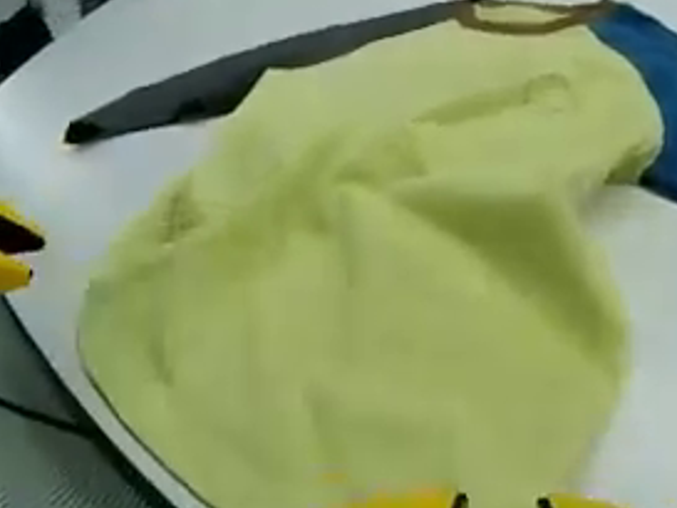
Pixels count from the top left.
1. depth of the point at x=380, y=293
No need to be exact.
9 inches
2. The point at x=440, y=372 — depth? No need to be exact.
7 inches
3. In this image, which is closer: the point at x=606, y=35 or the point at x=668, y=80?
the point at x=668, y=80
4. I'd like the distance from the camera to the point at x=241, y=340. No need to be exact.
9 inches
